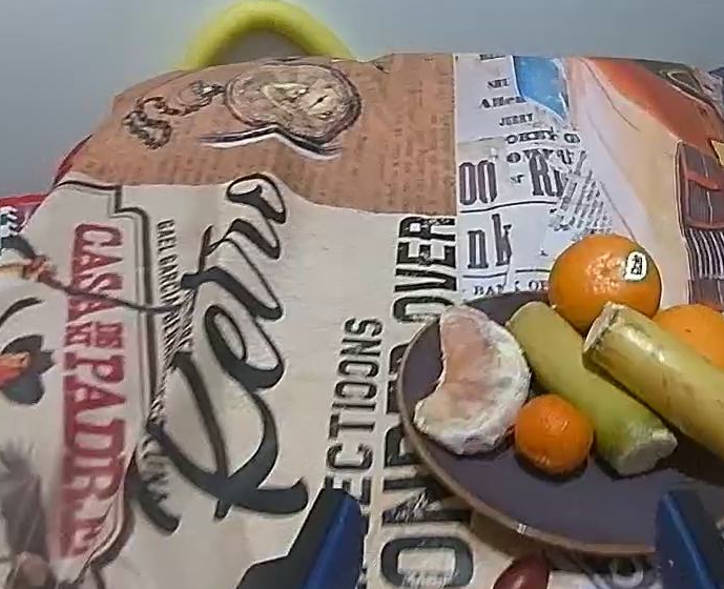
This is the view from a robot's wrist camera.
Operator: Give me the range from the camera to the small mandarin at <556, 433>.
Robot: Approximately 27.7 centimeters.
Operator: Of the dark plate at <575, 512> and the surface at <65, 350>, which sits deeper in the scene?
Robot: The surface at <65, 350>.
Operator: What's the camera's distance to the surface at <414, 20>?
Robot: Approximately 130.9 centimeters.
